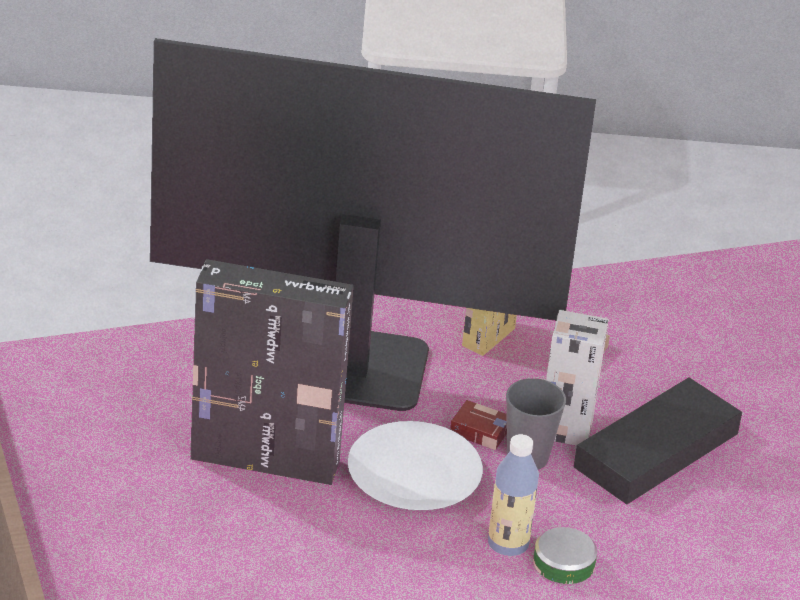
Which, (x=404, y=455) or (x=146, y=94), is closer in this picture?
(x=404, y=455)

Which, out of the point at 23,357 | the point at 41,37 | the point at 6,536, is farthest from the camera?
the point at 41,37

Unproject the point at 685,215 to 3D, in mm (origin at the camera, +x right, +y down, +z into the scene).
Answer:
(652, -193, 5854)

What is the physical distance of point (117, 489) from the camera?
140.25 inches

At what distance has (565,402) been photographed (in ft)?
11.85

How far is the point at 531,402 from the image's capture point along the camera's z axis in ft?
12.03

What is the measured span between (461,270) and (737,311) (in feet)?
1.80

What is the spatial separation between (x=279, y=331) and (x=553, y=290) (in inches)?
17.45

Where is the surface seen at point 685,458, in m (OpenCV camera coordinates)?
(0.409, 0.227, 3.674)

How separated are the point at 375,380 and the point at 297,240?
9.90 inches

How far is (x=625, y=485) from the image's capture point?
3.60 metres

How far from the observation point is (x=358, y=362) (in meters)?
3.77

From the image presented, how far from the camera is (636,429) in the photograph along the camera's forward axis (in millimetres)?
3681

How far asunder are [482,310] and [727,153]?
7.802 feet

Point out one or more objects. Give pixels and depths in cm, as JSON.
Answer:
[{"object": "box", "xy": [657, 440], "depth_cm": 366.5}]

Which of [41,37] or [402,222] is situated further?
[41,37]

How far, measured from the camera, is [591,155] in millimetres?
6022

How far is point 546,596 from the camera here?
345.5 cm
